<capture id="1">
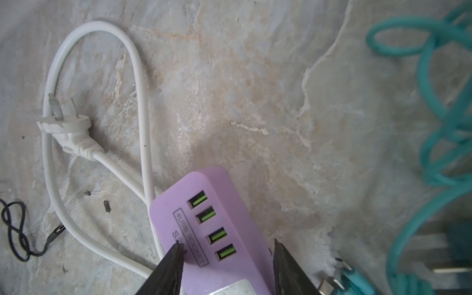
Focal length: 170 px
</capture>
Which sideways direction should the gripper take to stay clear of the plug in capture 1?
right
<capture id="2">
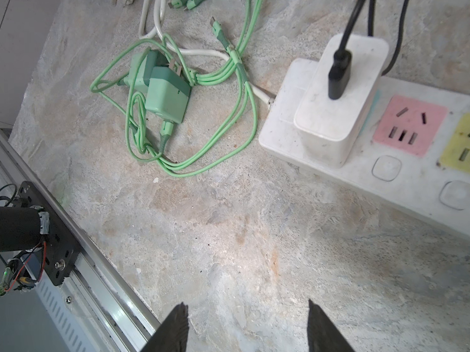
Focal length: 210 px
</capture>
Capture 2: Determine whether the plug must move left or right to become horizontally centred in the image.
left
